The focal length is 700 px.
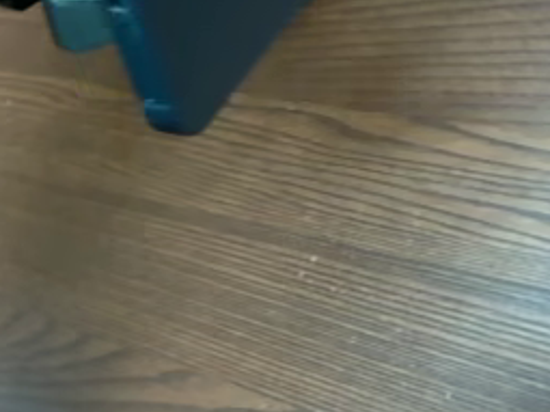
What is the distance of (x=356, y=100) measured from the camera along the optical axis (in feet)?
1.265

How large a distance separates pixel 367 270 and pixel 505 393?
3.54 inches

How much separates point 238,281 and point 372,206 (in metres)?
0.089

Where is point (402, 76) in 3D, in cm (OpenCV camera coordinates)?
(6.8, -6.9, 37.6)

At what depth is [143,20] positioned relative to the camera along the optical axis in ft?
0.406

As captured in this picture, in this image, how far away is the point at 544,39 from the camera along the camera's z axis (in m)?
0.344

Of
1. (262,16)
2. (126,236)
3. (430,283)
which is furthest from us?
(126,236)

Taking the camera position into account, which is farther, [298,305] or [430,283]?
[298,305]

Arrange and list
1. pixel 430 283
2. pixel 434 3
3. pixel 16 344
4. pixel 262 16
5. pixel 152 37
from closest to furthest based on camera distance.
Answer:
pixel 152 37 < pixel 262 16 < pixel 430 283 < pixel 434 3 < pixel 16 344

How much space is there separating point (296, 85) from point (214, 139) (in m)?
0.061

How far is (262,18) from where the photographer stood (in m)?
0.160

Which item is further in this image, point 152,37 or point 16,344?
point 16,344

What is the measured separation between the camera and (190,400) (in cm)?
40.3

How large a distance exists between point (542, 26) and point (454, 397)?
0.614 feet

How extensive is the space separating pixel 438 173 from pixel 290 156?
3.40 inches

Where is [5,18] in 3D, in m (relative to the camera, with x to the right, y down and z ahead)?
(-0.206, -0.143, 0.533)

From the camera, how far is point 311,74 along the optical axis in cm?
40.1

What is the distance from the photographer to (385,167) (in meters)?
0.372

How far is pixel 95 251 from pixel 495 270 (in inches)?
9.85

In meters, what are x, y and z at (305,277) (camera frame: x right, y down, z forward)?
(0.016, 0.039, 0.382)

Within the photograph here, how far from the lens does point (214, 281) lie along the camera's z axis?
409 millimetres

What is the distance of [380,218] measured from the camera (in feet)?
1.208
